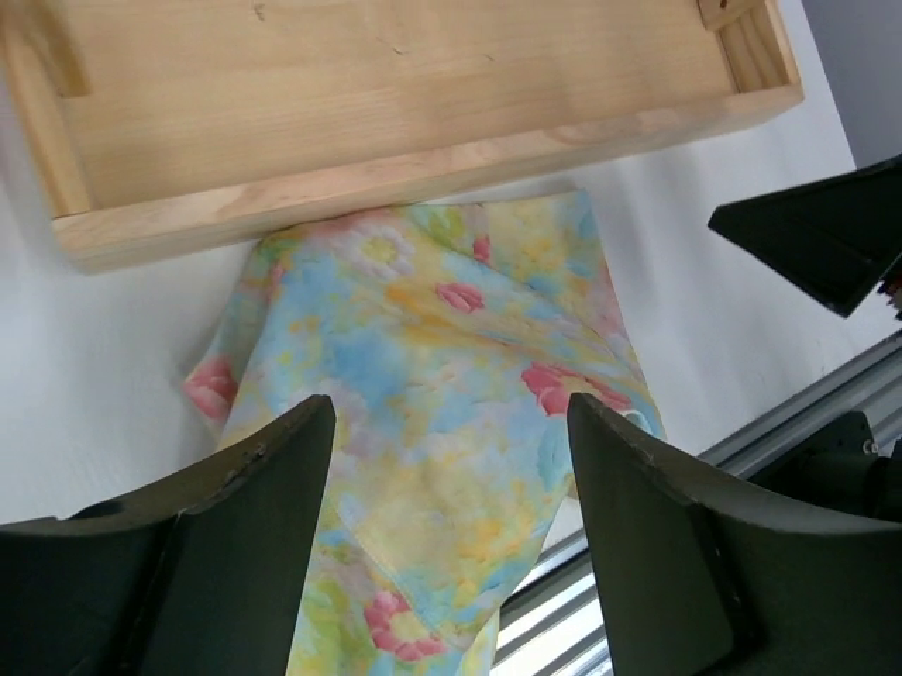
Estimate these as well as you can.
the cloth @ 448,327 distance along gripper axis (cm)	10
